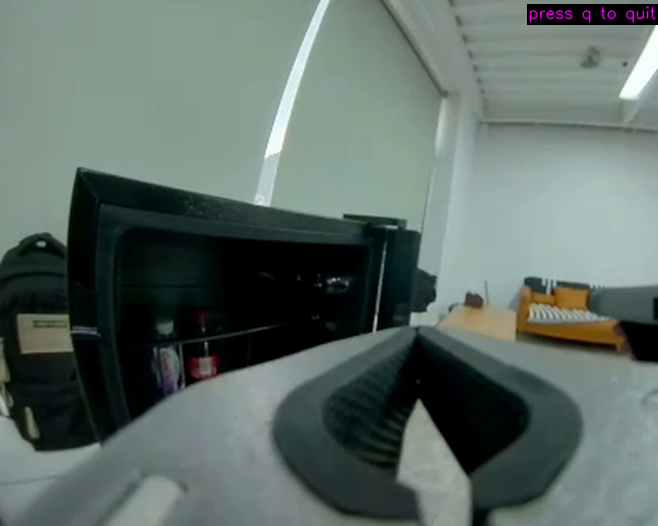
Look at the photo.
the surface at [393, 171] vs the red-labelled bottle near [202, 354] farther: surface at [393, 171]
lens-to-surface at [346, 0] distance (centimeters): 94.4
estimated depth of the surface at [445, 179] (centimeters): 218.4
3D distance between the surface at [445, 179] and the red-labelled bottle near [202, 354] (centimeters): 237.8
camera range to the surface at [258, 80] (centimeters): 85.4
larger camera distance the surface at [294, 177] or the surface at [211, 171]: surface at [294, 177]
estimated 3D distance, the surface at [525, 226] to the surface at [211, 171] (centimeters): 331.6
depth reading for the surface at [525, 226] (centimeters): 252.7
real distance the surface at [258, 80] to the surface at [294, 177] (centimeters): 44.1
